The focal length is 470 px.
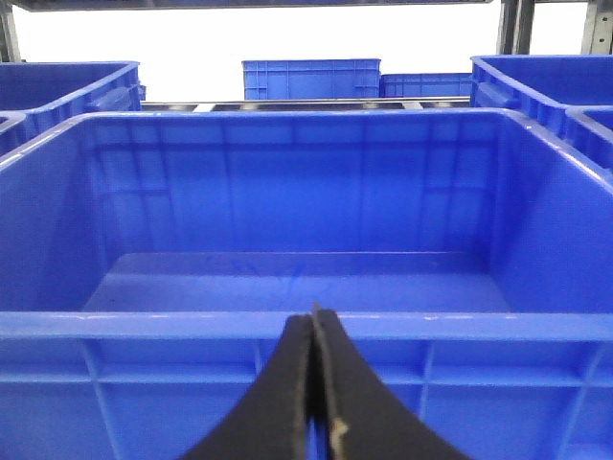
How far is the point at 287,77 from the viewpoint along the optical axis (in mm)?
1507

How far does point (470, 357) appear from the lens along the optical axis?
191mm

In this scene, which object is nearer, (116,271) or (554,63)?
(116,271)

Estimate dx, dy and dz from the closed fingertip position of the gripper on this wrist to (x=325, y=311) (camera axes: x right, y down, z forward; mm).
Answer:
(2, -9, -1)

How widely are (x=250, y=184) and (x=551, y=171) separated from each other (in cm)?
27.7

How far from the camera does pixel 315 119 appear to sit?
46.1cm

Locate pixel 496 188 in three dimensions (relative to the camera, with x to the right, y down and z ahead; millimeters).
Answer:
(192, -31, 471)

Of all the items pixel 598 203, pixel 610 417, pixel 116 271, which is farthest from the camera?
pixel 116 271

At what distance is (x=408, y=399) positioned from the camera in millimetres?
202

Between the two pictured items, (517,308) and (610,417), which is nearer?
(610,417)

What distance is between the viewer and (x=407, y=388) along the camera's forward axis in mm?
199

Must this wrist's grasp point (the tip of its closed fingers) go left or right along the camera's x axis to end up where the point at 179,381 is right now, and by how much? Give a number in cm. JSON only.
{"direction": "left", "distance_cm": 5.5}

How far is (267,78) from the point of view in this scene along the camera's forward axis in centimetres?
150.8

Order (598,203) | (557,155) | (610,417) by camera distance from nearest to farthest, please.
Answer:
(610,417) → (598,203) → (557,155)

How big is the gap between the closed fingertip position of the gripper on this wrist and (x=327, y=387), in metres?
0.035

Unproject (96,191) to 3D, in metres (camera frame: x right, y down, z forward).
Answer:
(-0.210, -0.028, 0.482)

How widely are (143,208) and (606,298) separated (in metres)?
0.424

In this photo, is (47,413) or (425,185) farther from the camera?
(425,185)

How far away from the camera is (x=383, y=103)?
1.141m

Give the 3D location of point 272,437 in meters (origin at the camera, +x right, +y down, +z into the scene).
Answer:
(-0.004, 0.030, 0.066)

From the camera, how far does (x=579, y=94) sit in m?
0.774

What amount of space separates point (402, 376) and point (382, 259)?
0.327 metres

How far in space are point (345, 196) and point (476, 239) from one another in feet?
0.496

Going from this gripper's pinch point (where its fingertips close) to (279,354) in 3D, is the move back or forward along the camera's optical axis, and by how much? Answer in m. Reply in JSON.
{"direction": "back", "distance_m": 0.025}

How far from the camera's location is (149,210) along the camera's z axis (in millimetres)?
511

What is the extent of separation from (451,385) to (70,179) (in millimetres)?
379

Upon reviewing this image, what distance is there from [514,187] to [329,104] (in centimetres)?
76.1
